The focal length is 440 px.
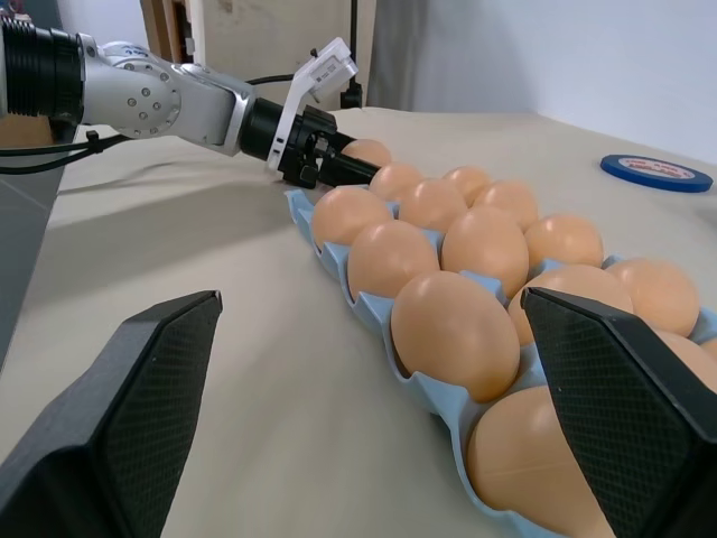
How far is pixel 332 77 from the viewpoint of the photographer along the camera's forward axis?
13.16 inches

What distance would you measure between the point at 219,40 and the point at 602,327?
1.16 meters

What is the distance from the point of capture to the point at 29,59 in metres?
0.27

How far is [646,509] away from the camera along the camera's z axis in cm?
6.2

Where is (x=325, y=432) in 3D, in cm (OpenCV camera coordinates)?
(-1.0, 5.9, 15.9)

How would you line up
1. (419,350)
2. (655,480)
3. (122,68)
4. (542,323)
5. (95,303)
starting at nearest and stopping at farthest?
1. (655,480)
2. (542,323)
3. (419,350)
4. (95,303)
5. (122,68)

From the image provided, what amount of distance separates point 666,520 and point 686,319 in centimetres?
14.7

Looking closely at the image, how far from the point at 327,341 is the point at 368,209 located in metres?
0.07

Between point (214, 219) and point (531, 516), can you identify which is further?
point (214, 219)

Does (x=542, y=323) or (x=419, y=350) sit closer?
(x=542, y=323)

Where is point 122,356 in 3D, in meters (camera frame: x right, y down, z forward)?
(-0.034, 0.013, 0.066)

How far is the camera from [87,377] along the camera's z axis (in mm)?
62

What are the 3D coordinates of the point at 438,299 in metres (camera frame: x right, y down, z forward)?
(0.030, 0.011, 0.152)

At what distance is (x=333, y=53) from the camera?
0.32m

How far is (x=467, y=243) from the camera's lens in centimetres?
20.6

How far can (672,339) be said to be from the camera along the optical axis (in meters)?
0.14

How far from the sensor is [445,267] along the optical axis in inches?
8.34

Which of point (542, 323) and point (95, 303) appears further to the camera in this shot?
point (95, 303)

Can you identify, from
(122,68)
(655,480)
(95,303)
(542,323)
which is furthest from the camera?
(122,68)

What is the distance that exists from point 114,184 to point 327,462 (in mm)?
316

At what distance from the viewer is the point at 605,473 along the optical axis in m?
0.07

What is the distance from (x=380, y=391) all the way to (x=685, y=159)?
676 mm
